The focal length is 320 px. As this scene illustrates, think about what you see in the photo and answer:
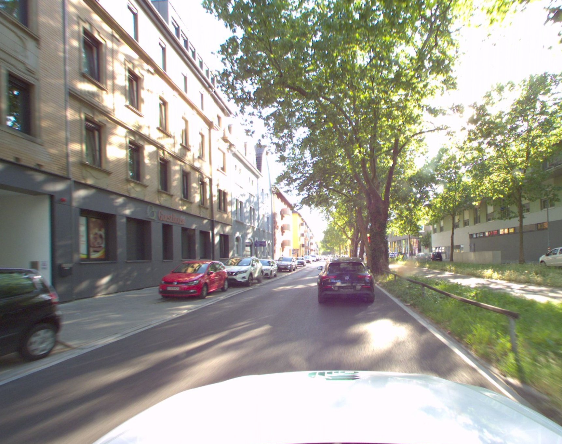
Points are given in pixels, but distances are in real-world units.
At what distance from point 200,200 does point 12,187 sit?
13992mm

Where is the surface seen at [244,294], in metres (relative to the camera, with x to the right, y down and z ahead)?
(-1.45, 3.07, 13.55)

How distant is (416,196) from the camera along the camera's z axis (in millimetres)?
24246

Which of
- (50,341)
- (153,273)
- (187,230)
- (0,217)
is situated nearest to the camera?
(50,341)

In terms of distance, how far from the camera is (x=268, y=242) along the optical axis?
44174mm

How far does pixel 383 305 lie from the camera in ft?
29.2

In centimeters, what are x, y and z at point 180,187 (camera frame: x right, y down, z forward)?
(-588, -202, 2076)

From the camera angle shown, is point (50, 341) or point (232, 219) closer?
point (50, 341)

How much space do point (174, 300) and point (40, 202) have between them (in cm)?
527

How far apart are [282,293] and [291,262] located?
20.6 meters

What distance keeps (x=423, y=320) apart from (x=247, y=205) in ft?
96.2

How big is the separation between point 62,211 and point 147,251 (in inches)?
215

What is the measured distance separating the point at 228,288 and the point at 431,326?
36.1 feet

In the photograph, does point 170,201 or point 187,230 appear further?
point 187,230

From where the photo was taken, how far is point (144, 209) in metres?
16.6

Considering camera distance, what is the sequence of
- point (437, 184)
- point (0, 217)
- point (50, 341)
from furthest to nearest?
point (437, 184)
point (0, 217)
point (50, 341)

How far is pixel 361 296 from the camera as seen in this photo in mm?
8557

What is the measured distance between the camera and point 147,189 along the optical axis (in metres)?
17.3

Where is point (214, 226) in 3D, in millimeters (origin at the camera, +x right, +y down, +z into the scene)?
(-4772, 404, 25036)

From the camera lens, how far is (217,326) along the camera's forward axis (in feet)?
23.8

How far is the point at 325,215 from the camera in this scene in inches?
2239

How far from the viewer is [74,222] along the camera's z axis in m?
12.7

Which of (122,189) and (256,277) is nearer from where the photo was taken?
(122,189)
